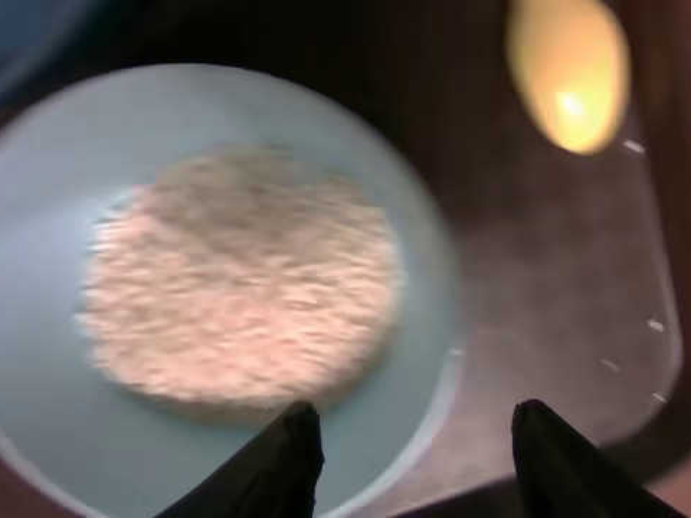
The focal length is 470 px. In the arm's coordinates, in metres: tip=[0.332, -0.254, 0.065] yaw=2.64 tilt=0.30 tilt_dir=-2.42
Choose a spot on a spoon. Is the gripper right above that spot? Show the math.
Spoon: pixel (567, 72)
Going straight down, the gripper lands at: (391, 335)
Offset right in the picture ≈ 0.055 m
Offset up in the picture ≈ 0.083 m
Picture right, in the arm's axes = (cos(yaw), sin(yaw)) = (cos(2.64), sin(2.64)) = (-0.877, 0.481)
Picture up, in the arm's axes = (-sin(yaw), cos(yaw)) = (-0.481, -0.877)
Move = offset right × picture right + offset up × picture up = 0.055 × (-0.877, 0.481) + 0.083 × (-0.481, -0.877) = (-0.088, -0.046) m
Target = tip + move = (0.332, -0.254) + (-0.088, -0.046) = (0.244, -0.300) m
Distance to move = √((-0.088)² + (-0.046)²) = 0.099 m
Lined up (within 0.02 m)? 0.099 ≥ 0.02, so no
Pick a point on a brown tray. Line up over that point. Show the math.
Brown tray: pixel (553, 317)
Going straight down, the gripper lands at: (391, 335)
Offset right in the picture ≈ 0.060 m
Offset up in the picture ≈ 0.001 m
Picture right, in the arm's axes = (cos(yaw), sin(yaw)) = (cos(2.64), sin(2.64)) = (-0.877, 0.481)
Picture up, in the arm's axes = (-sin(yaw), cos(yaw)) = (-0.481, -0.877)
Move = offset right × picture right + offset up × picture up = 0.060 × (-0.877, 0.481) + 0.001 × (-0.481, -0.877) = (-0.053, 0.028) m
Target = tip + move = (0.332, -0.254) + (-0.053, 0.028) = (0.279, -0.226) m
Distance to move = √((-0.053)² + 0.028²) = 0.060 m
Already lined up (within 0.02 m)? 0.060 ≥ 0.02, so no
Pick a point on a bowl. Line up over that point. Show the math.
Bowl: pixel (13, 331)
Going straight down, the gripper lands at: (391, 335)
Offset right in the picture ≈ -0.097 m
Offset up in the picture ≈ 0.010 m
Picture right, in the arm's axes = (cos(yaw), sin(yaw)) = (cos(2.64), sin(2.64)) = (-0.877, 0.481)
Picture up, in the arm's axes = (-sin(yaw), cos(yaw)) = (-0.481, -0.877)
Move = offset right × picture right + offset up × picture up = -0.097 × (-0.877, 0.481) + 0.010 × (-0.481, -0.877) = (0.080, -0.055) m
Target = tip + move = (0.332, -0.254) + (0.080, -0.055) = (0.412, -0.309) m
Distance to move = √(0.080² + (-0.055)²) = 0.097 m
Already lined up (within 0.02 m)? 0.097 ≥ 0.02, so no
